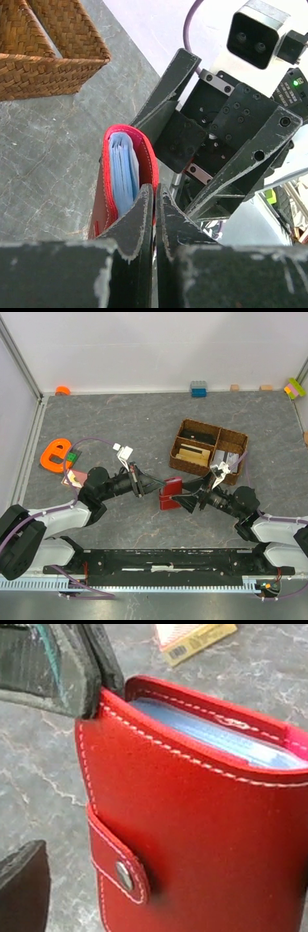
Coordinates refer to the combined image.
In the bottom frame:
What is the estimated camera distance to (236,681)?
0.434 m

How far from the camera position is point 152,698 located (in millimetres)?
159

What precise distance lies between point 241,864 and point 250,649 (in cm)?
34.4

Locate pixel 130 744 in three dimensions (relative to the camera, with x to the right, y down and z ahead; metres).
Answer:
(-0.006, -0.008, 0.145)

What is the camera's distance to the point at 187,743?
0.130m

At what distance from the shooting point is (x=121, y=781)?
15.5 cm

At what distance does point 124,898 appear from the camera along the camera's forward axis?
0.178m

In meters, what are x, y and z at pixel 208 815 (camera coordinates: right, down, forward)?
(0.013, 0.009, 0.132)

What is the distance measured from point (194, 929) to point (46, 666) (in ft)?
0.277

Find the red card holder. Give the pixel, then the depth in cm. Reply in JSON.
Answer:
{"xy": [208, 903], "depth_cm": 14.5}

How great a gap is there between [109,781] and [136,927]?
50 mm

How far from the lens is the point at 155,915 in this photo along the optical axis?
166 millimetres

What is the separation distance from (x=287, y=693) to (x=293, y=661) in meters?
0.032

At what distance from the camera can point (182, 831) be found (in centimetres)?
14.2

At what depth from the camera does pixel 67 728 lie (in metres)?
0.524
